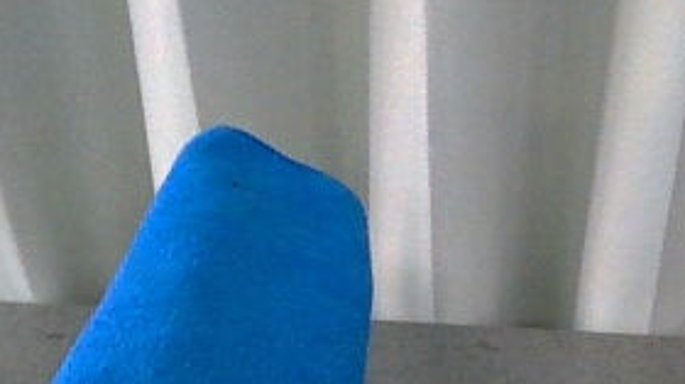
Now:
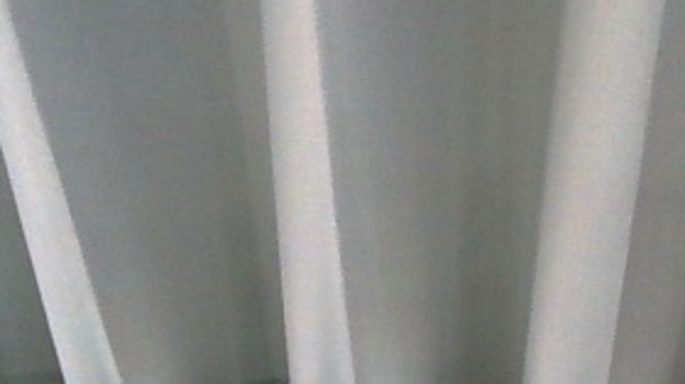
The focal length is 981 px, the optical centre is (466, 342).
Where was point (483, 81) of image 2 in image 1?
[554, 19]
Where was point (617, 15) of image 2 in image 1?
out of view
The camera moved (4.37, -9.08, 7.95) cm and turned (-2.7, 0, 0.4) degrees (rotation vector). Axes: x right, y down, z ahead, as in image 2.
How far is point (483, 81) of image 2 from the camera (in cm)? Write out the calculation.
In image 1: (554, 19)
Lens distortion: small
With the camera's turn undone = (554, 19) rotated by (2.7, 0, -0.4) degrees = (553, -34)
Disparity in y = -34 − 81 = -115 px
Pixels from centre = -34 − 342 = -376 px
Depth = (focal length × move down − pixels from centre × move ahead) / disparity = (981 × (-9.08) − (-376) × 7.95) / (-115) = (-8907.48 − (-2989.2)) / (-115) = -5918.28 / (-115) = 51.5 cm
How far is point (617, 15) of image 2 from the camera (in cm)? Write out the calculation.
In image 1: out of view, so can't triangulate
Depth by eye ≈ 45.7 cm
